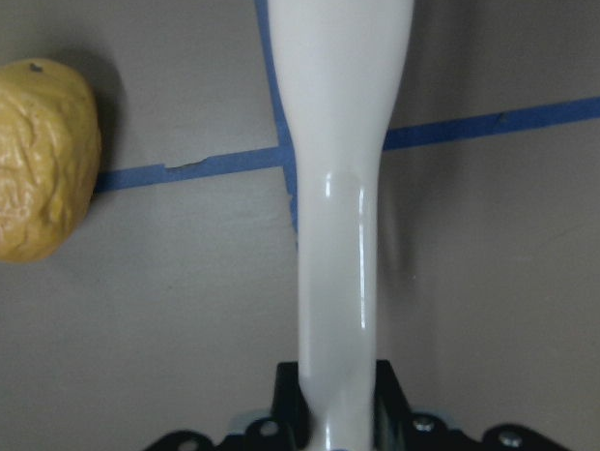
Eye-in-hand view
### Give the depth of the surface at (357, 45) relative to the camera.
about 119 millimeters

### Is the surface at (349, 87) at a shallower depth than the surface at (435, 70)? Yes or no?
yes

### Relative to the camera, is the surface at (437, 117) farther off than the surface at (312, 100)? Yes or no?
yes

